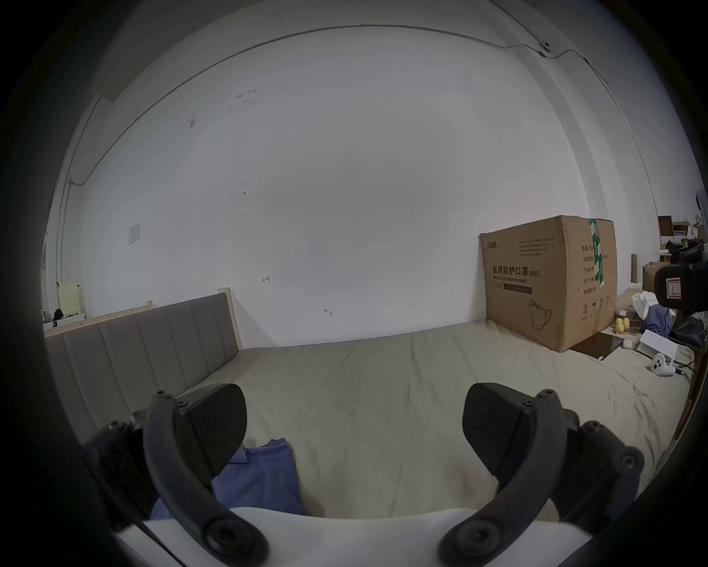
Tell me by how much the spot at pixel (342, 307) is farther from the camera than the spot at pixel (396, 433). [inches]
28.6 inches
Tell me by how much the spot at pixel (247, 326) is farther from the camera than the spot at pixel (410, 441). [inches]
30.8 inches
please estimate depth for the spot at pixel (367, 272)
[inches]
43.5 inches
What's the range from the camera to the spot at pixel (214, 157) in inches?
41.7 inches
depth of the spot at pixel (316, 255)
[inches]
43.5 inches
